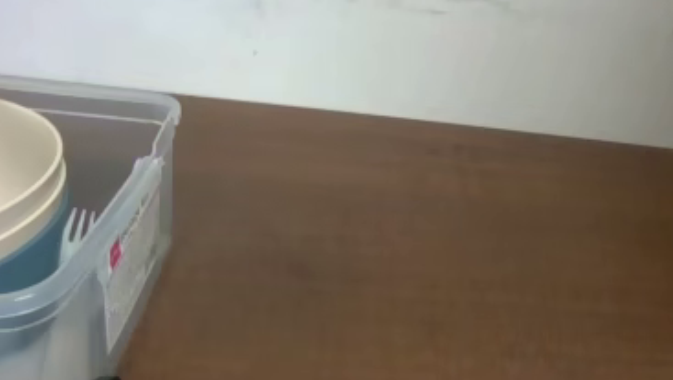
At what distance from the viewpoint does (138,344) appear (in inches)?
13.11

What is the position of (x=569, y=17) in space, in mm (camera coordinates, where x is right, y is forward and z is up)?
(231, 562, 171)

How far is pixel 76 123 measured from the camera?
0.37 m

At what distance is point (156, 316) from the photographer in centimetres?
35.1

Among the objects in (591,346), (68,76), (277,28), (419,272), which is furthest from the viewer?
(68,76)

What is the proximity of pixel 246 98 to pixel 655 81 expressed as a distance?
16.87 inches

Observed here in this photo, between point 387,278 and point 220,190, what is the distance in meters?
0.16

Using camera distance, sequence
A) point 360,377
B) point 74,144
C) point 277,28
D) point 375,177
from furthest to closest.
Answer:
point 277,28, point 375,177, point 74,144, point 360,377

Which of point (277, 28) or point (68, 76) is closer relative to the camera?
point (277, 28)

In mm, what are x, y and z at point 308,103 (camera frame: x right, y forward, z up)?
(-26, 627, 89)

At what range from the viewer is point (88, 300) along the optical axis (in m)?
0.25

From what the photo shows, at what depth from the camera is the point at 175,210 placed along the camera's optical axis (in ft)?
1.46

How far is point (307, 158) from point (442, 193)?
0.403 ft

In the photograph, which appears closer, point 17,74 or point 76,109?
point 76,109

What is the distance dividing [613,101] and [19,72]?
60.5cm

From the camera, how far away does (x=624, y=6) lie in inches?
21.75

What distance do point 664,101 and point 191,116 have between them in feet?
1.60

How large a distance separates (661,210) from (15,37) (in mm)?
626

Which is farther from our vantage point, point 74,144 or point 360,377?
point 74,144

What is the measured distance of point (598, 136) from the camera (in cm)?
62.4

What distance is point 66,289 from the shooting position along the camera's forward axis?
22.4 cm

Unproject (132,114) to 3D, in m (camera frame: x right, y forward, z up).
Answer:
(-0.115, 0.361, 0.043)

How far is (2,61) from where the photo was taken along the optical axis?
0.62 metres
